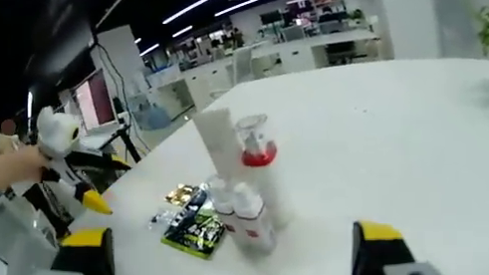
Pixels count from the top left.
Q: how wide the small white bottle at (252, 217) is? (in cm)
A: 3.1
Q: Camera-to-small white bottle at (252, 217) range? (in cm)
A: 21.7
